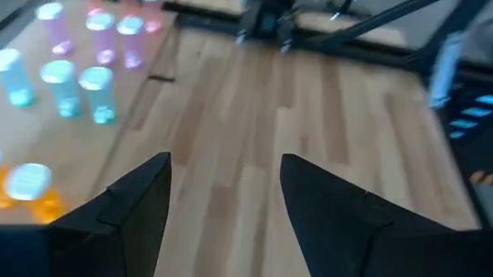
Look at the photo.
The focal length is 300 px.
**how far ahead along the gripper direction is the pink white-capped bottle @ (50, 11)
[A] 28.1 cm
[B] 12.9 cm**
A

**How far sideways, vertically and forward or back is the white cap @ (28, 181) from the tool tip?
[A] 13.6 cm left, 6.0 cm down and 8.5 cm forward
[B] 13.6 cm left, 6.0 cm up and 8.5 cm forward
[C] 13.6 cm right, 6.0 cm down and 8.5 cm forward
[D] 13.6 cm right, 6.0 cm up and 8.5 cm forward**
A

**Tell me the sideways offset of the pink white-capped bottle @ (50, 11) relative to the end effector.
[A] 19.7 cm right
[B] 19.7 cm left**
B

